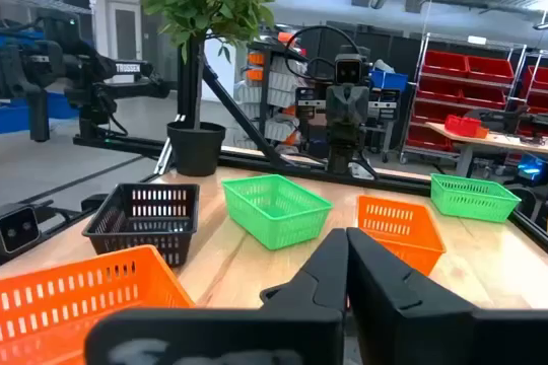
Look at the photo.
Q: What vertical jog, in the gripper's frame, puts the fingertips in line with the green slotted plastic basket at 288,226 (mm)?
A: The up/down move of the end effector in its own frame that lines it up with the green slotted plastic basket at 288,226 is 148 millimetres down.
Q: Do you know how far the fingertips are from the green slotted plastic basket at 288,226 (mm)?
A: Measured at the fingertips, my distance to the green slotted plastic basket at 288,226 is 330 millimetres.
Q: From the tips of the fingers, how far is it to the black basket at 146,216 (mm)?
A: The gap between the jaw tips and the black basket at 146,216 is about 447 millimetres.
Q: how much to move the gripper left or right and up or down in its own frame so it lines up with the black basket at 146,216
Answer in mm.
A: The in-plane displacement from the gripper axis to the black basket at 146,216 amounts to 252 millimetres left and 155 millimetres down.
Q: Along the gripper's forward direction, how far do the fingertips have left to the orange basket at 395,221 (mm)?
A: Only counting the approach direction, the orange basket at 395,221 is forward of the fingertip plane by 379 millimetres.
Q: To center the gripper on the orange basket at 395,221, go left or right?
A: To grasp the orange basket at 395,221, the jaws have to slide right.
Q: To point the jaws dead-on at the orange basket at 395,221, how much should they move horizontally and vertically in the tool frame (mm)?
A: Aligning the claw with the orange basket at 395,221 in the end effector's frame takes 123 millimetres right and 185 millimetres down.
